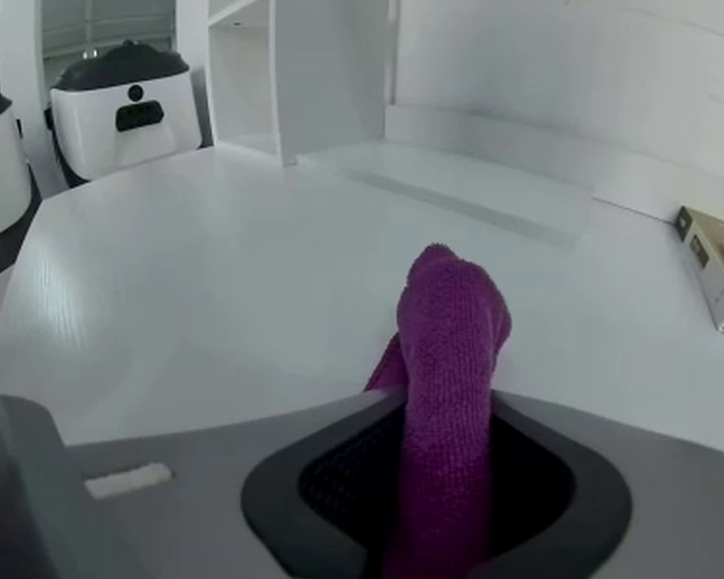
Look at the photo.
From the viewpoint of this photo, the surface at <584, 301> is 6 inches away.
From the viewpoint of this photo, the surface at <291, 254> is 9 inches away.
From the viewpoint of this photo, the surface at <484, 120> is 15 inches away.
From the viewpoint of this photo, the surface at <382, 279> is 8 inches away.
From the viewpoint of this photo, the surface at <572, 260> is 8 inches away.
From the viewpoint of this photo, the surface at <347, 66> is 16 inches away.
